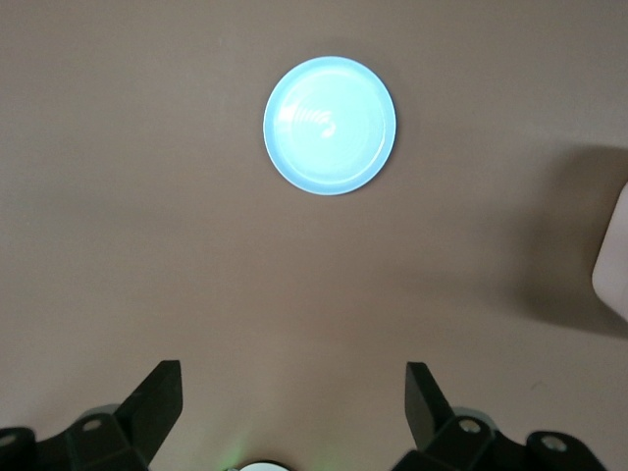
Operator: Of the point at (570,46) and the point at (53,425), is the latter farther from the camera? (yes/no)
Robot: Yes
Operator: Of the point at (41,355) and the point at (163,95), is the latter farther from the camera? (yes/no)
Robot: No
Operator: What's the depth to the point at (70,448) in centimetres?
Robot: ~9.6 cm
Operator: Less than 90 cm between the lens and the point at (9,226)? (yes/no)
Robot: Yes
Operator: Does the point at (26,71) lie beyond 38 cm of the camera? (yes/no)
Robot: Yes
